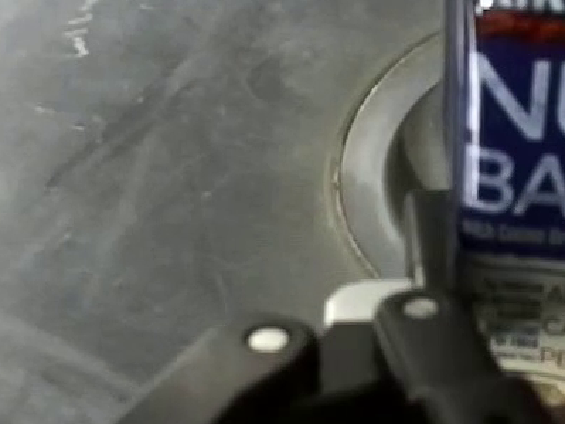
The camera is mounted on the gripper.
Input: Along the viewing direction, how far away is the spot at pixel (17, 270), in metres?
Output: 0.301
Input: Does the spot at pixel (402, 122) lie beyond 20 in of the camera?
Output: Nope
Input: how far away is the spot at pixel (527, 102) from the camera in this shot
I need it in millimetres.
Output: 131
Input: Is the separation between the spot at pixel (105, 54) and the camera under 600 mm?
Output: Yep
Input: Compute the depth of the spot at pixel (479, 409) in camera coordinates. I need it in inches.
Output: 3.9
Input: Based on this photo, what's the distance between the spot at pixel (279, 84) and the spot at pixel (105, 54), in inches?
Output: 1.7
